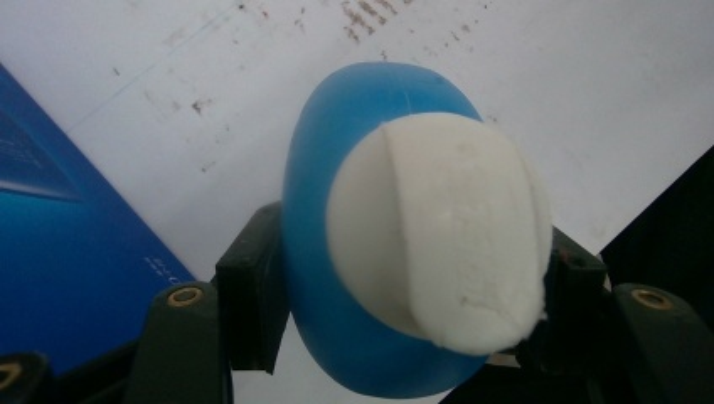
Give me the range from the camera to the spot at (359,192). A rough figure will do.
7 centimetres

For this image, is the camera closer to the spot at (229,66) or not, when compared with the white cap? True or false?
False

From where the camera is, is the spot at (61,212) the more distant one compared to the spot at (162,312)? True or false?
True

